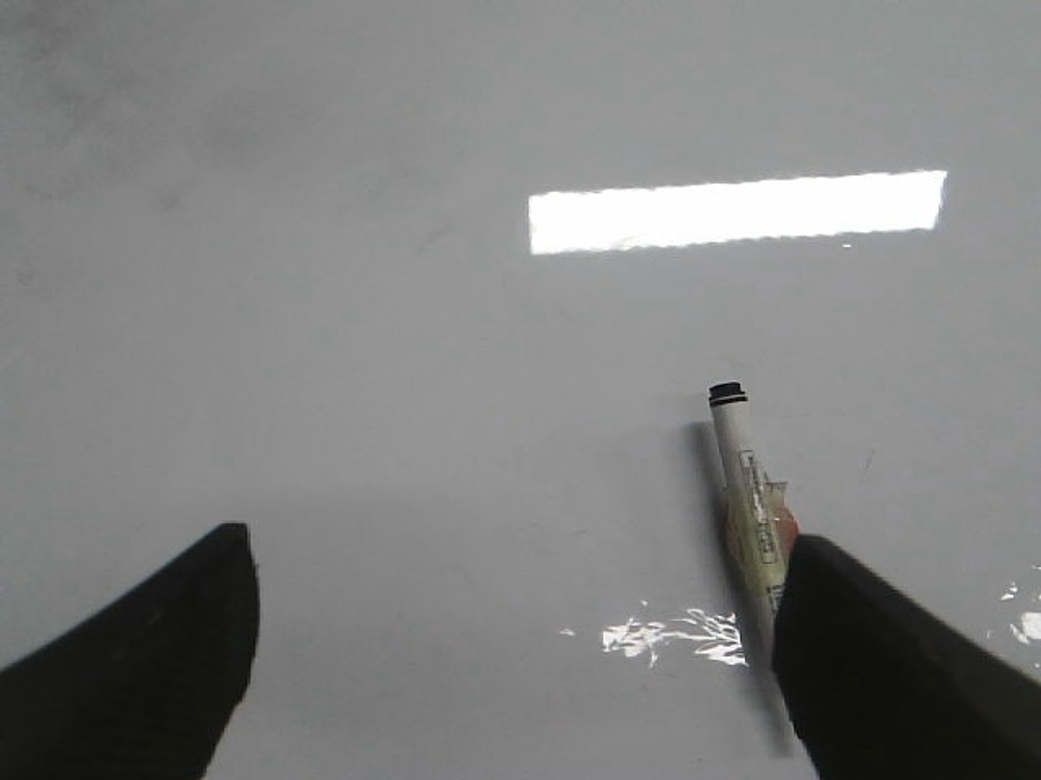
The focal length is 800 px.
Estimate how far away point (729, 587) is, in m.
0.34
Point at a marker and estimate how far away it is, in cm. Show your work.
Position in the image: (757, 511)
Opposite edges: (727, 522), (789, 514)
Apparent size = √((789 − 727)² + (522 − 514)²) = 63 px
Actual size ≈ 2.7 cm
Distance from the camera = focal length × actual size ÷ apparent size = 800 × 2.7 ÷ 63 = 34.3 cm
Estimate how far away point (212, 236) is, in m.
0.38
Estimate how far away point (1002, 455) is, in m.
0.35
